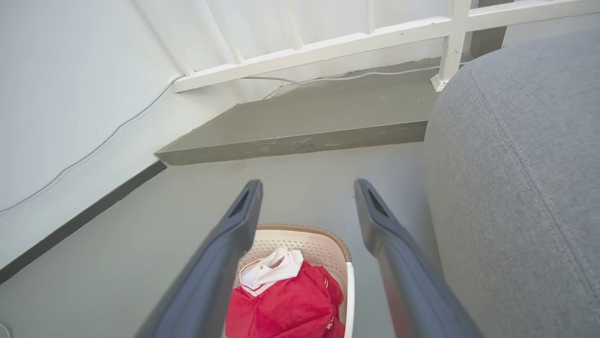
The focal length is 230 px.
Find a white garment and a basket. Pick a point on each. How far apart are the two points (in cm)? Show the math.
White garment: at (272, 269), depth ≈ 39.1 cm
Basket: at (324, 249), depth ≈ 41.7 cm
Offset across the image ≈ 9.5 cm
Depth offset = 41.7 - 39.1 = 2.6 cm
Total distance = √(offset across the image² + depth offset²) = √(9.5² + 2.6²) = 9.8 cm
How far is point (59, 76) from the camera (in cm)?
59.3
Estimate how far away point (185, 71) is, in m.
0.739
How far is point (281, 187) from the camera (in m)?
0.659
